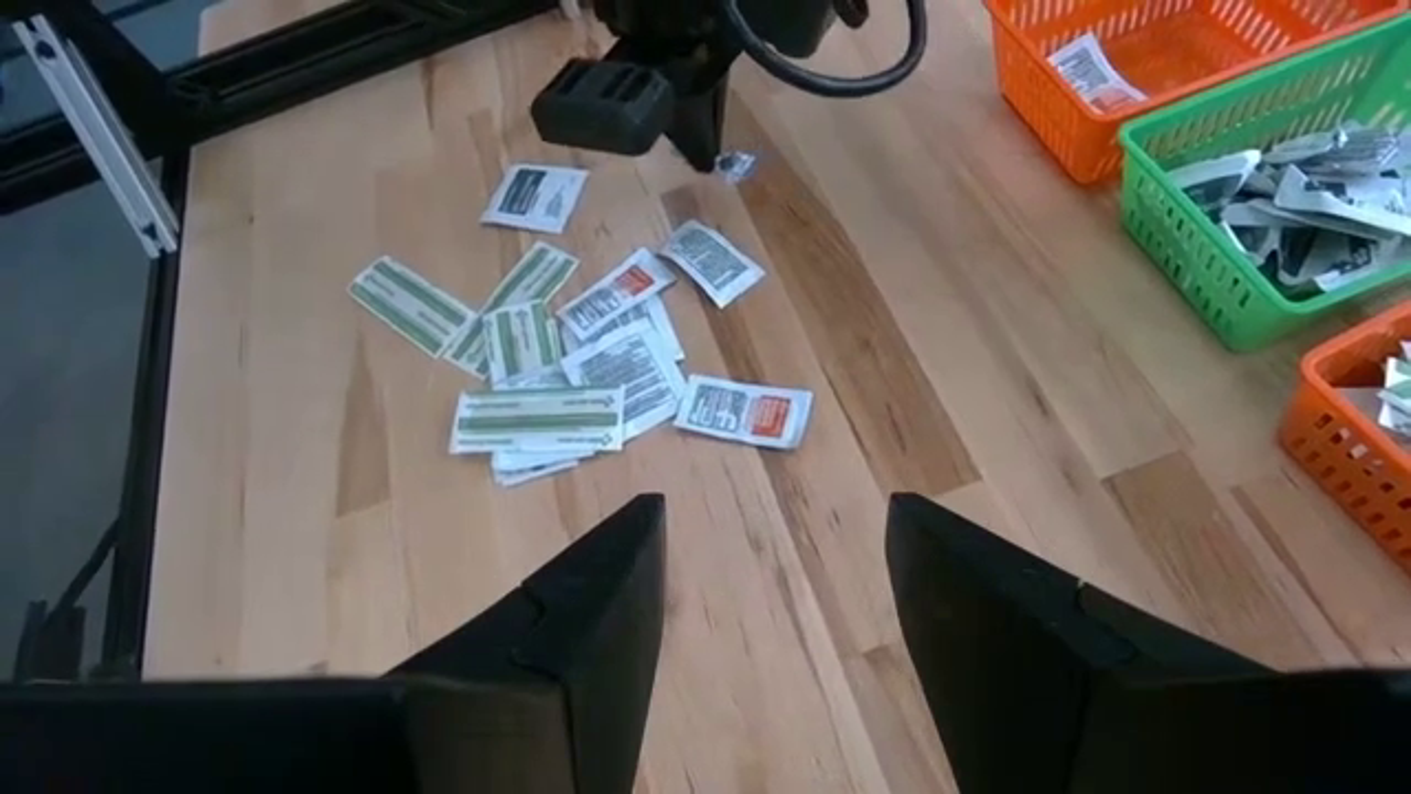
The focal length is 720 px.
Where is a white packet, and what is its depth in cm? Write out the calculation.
Position in the image: (737, 411)
Opposite edges: (682, 403), (806, 422)
Size in pixels = √((806 − 682)² + (422 − 403)²) = 125 px
Physical size ≈ 6.2 cm
Distance from the camera = focal length × physical size ÷ size in pixels = 720 × 6.2 ÷ 125 = 35.7 cm
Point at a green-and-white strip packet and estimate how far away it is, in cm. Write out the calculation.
Position in the image: (393, 294)
Opposite edges: (395, 327), (427, 282)
Size in pixels = √((427 − 395)² + (327 − 282)²) = 55 px
Physical size ≈ 3.2 cm
Distance from the camera = focal length × physical size ÷ size in pixels = 720 × 3.2 ÷ 55 = 41.9 cm
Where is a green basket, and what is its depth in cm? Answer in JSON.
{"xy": [1345, 84], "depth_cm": 33.7}
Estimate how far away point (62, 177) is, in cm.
52.1
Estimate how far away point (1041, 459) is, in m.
0.312
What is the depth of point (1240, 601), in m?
0.273
